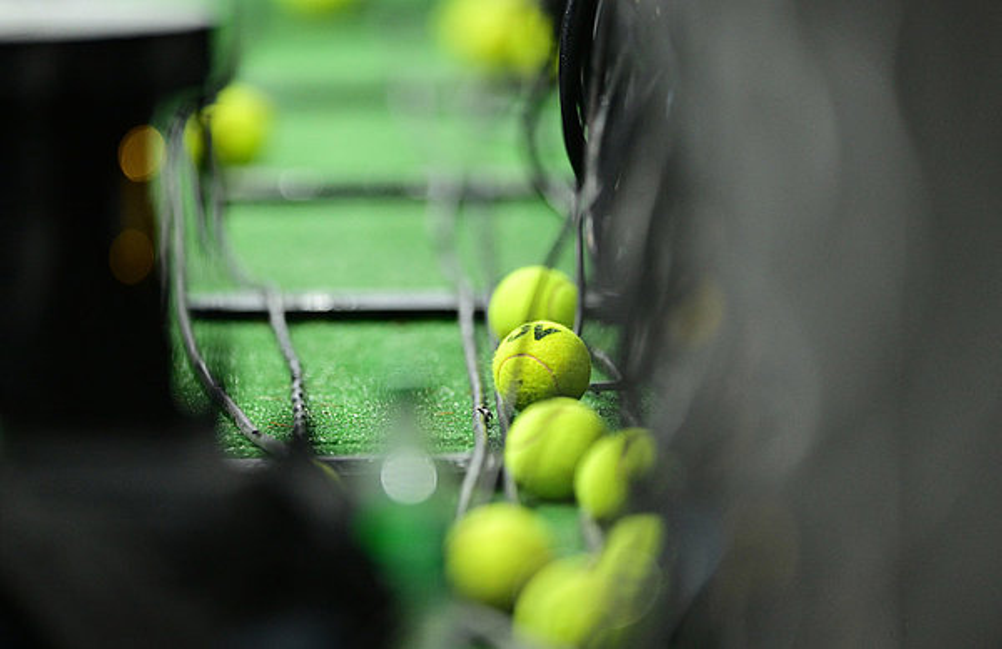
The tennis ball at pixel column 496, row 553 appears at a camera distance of 117.3 centimeters.
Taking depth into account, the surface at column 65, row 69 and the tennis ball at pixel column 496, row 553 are 39.8 centimeters apart.
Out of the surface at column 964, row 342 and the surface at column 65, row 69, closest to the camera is the surface at column 964, row 342.
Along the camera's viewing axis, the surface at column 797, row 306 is 97.2 centimeters out.
